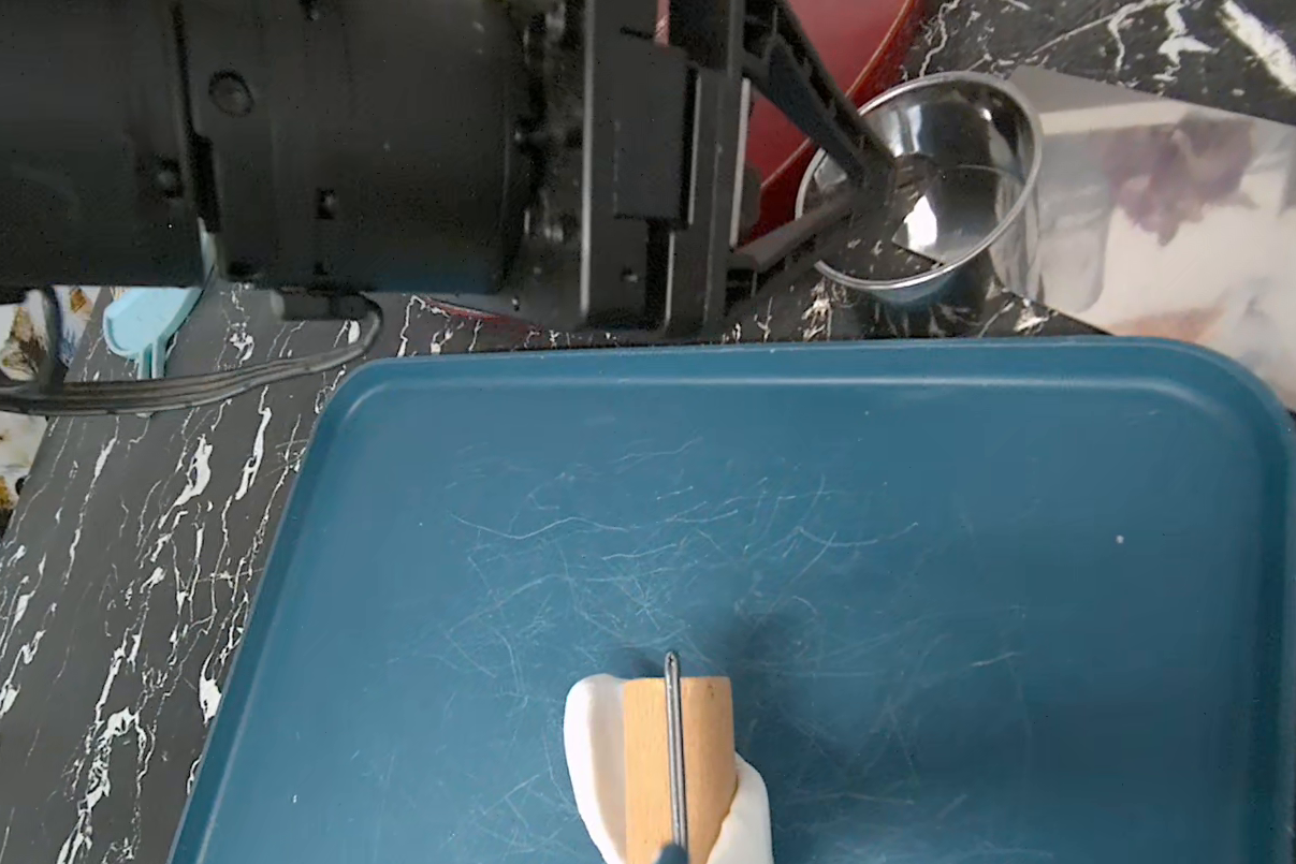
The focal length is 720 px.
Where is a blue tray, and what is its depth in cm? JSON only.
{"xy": [972, 551], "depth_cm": 21.0}
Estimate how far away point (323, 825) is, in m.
0.304
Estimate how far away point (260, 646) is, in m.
0.360
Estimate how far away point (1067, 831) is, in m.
0.180
